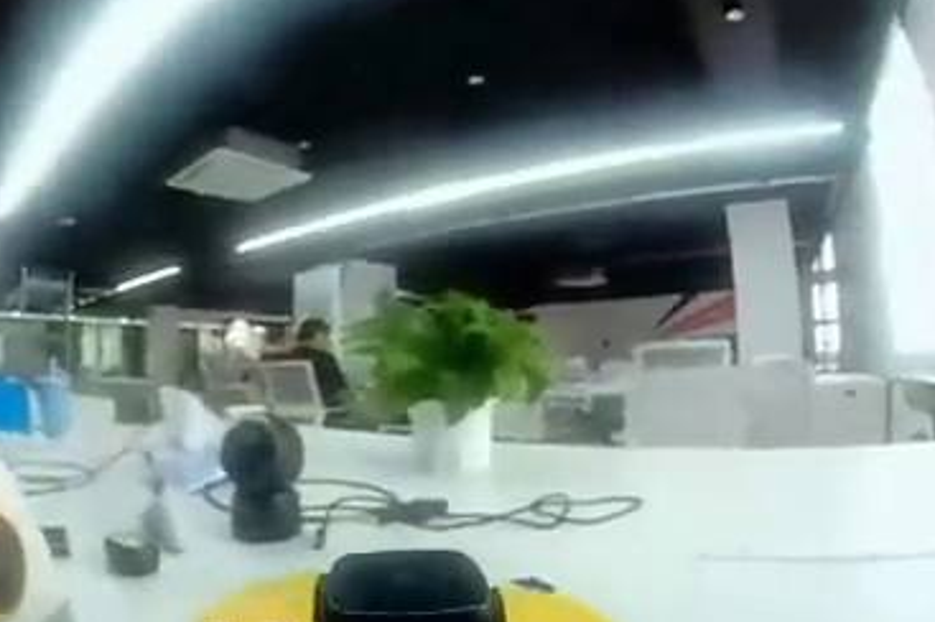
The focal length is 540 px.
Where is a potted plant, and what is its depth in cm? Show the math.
Location: (449, 353)
Opposite edges: (399, 414), (515, 315)
Size in pixels = √((515 - 399)² + (414 - 315)²) = 153 px
True size ≈ 25.2 cm
Depth = focal length · true size / size in pixels = 540 · 25.2 / 153 = 88.9 cm
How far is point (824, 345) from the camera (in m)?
4.180
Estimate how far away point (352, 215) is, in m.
4.592
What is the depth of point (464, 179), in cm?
413.6
